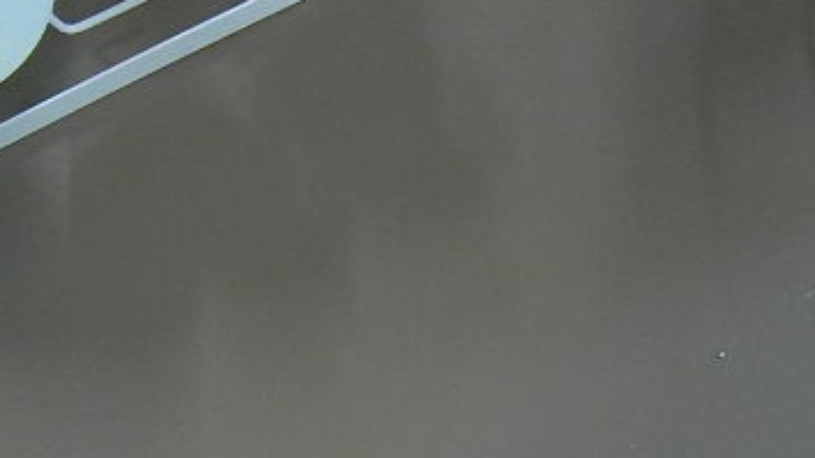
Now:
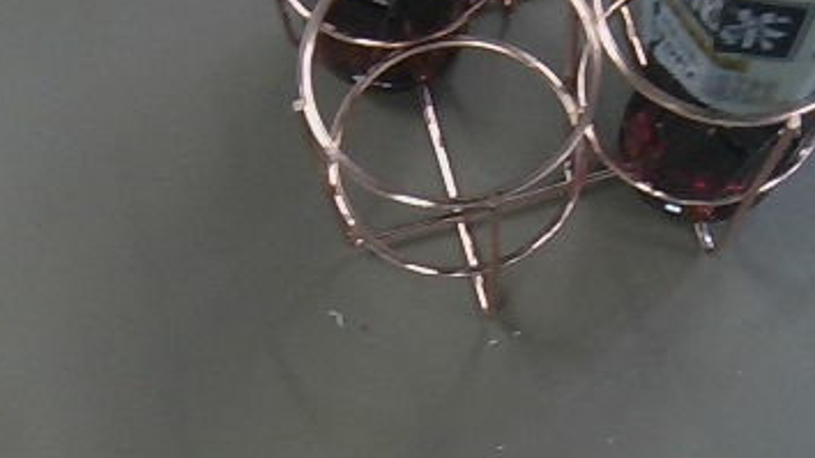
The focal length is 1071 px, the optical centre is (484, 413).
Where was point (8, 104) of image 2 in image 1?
out of view
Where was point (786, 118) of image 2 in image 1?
out of view
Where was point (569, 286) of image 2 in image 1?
out of view
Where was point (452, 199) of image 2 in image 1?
out of view
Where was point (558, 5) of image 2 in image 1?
out of view
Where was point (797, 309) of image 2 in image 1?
out of view
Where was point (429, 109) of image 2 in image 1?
out of view
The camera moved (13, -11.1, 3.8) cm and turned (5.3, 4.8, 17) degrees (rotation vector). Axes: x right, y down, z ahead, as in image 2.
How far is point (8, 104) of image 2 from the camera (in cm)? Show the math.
In image 1: out of view, so can't triangulate
Depth ≈ 43.1 cm
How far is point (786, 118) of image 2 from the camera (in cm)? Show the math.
In image 1: out of view, so can't triangulate
Depth ≈ 30.4 cm
